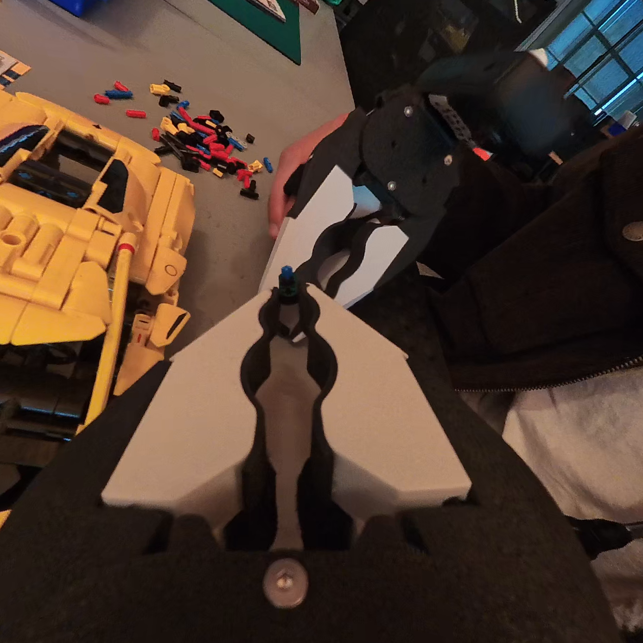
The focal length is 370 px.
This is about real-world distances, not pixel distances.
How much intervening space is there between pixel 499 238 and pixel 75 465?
38.4 centimetres

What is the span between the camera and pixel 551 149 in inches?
6.52

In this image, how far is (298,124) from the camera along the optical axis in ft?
1.560

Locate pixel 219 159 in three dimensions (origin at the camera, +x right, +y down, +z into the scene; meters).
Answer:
(-0.090, -0.140, 0.318)

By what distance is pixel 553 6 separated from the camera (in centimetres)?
92.3

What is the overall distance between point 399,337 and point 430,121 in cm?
15.1

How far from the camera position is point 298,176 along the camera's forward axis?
0.771 feet

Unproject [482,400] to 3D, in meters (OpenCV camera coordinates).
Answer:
(0.137, 0.069, 0.331)

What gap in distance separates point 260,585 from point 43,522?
3.8cm

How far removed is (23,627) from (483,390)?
31.1 centimetres

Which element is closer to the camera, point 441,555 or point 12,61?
point 441,555

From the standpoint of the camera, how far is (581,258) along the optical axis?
0.281 meters

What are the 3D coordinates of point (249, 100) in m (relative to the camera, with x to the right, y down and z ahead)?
(-0.086, -0.257, 0.433)

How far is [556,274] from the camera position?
29.1 centimetres

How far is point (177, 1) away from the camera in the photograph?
47.1cm

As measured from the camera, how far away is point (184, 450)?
7.0 centimetres

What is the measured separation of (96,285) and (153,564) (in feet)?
0.334

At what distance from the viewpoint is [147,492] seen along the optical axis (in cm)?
6.2

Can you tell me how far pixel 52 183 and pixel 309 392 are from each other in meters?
0.174
